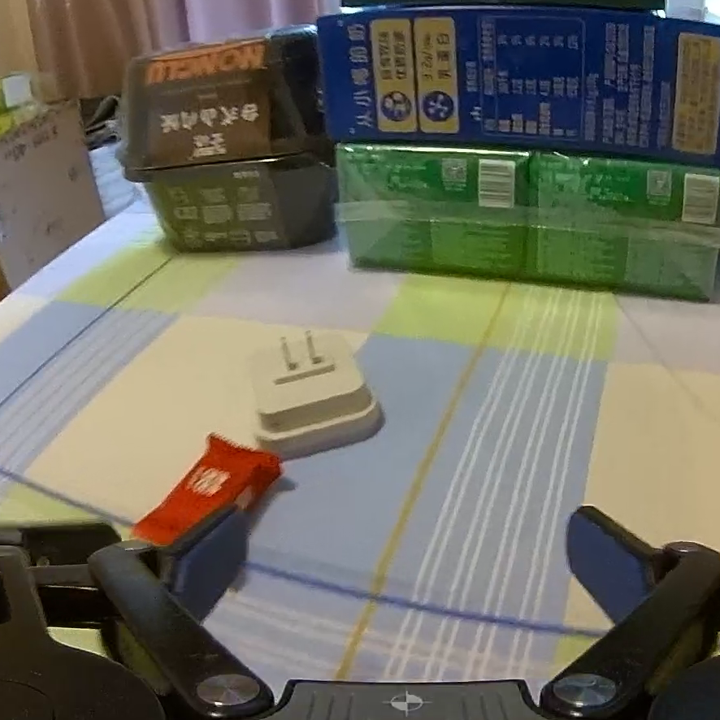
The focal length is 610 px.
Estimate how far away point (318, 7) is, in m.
1.217
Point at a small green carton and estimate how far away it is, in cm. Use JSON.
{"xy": [414, 208], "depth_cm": 39.7}
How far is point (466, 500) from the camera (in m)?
0.266
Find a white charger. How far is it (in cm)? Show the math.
Location: (314, 402)
Edge pixels: (256, 406), (363, 378)
Size in pixels = sqrt((363 - 256)^2 + (406 - 378)^2) = 111 px
Real size: about 5.3 cm
Depth = focal length * real size / size in pixels = 610 * 5.3 / 111 = 29.1 cm
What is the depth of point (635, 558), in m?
0.096
